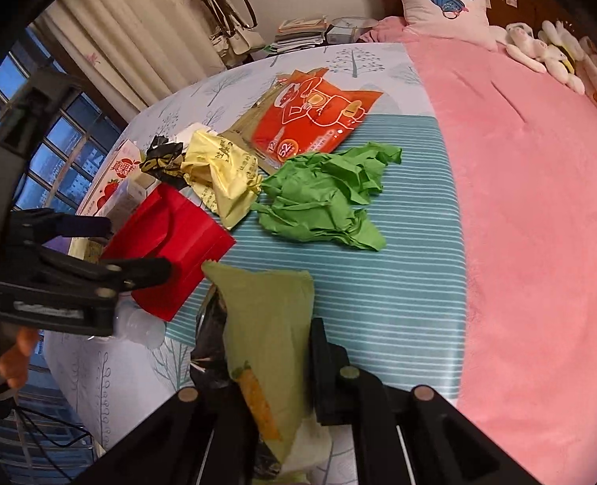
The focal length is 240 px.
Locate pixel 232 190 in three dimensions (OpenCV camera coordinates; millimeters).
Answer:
(-45, -36, 159)

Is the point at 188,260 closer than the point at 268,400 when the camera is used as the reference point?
No

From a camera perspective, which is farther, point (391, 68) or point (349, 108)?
point (391, 68)

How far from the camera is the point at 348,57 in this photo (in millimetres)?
280

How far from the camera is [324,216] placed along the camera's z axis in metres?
0.137

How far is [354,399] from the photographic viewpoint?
0.218 feet

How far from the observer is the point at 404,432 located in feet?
0.189

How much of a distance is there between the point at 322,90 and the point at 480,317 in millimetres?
294

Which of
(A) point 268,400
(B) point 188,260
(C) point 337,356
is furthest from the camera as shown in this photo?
(B) point 188,260

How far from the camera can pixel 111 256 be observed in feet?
0.541

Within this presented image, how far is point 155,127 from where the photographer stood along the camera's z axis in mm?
370

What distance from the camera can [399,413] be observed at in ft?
0.195

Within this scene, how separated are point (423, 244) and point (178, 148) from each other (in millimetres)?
224

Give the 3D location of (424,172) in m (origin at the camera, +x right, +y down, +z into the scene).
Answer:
(0.095, -0.055, 0.162)

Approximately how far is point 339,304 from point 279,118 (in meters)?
0.178

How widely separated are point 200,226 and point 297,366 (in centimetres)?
12.5

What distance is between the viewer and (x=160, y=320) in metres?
0.176

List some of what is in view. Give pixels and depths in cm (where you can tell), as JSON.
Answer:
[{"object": "black plastic film", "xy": [212, 338]}, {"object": "orange-red packet", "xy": [315, 112], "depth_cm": 19.1}, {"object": "pink blanket", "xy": [541, 227]}, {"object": "pale green wrapper", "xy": [264, 318], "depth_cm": 9.0}]
